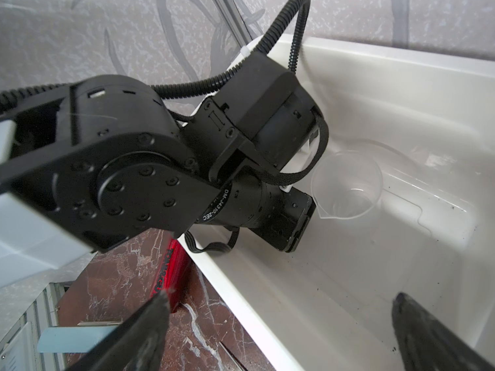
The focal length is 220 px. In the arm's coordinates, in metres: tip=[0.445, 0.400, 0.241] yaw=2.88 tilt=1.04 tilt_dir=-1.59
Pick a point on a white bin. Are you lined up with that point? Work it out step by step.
White bin: pixel (479, 136)
Spot straight below the gripper: (345, 308)
Offset right in the picture ≈ 0.145 m
Offset up in the picture ≈ 0.115 m
Picture right, in the arm's axes = (cos(yaw), sin(yaw)) = (cos(2.88), sin(2.88)) = (-0.966, 0.259)
Picture up, in the arm's axes = (-sin(yaw), cos(yaw)) = (-0.259, -0.966)
Move = offset right × picture right + offset up × picture up = 0.145 × (-0.966, 0.259) + 0.115 × (-0.259, -0.966) = (-0.170, -0.074) m
New position = tip + move = (0.445, 0.400) + (-0.170, -0.074) = (0.275, 0.326) m
Length of the move = √((-0.170)² + (-0.074)²) = 0.185 m
Lined up (within 0.02 m)? 0.185 ≥ 0.02, so no
